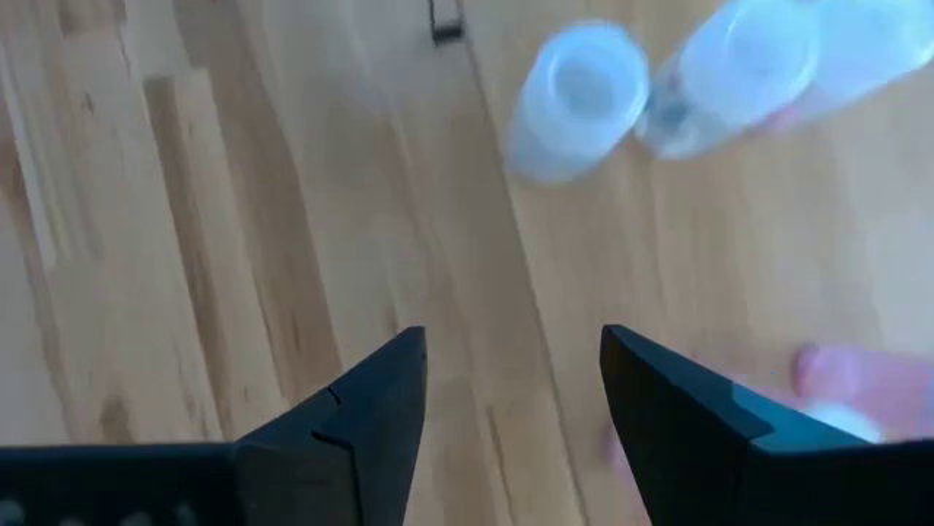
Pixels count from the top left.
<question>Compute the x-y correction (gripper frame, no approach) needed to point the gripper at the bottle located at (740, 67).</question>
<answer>right by 0.062 metres and up by 0.061 metres</answer>
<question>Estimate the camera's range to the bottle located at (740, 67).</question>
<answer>about 0.129 metres</answer>
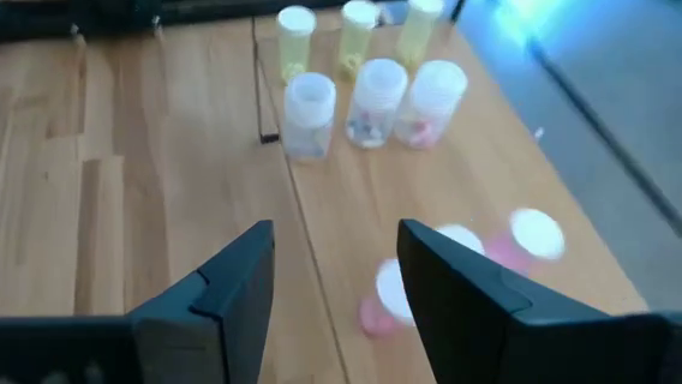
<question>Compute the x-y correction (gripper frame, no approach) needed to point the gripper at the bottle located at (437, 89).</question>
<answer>right by 0.105 metres and up by 0.001 metres</answer>
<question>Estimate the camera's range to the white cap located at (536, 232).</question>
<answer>about 0.264 metres</answer>
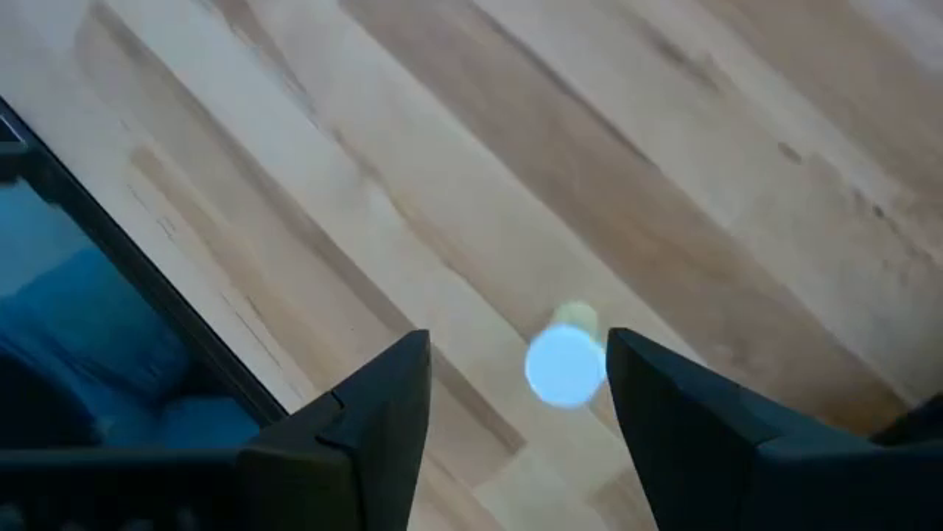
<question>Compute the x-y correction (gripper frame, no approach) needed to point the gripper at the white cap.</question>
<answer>right by 0.018 metres and down by 0.034 metres</answer>
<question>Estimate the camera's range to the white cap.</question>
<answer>about 0.164 metres</answer>
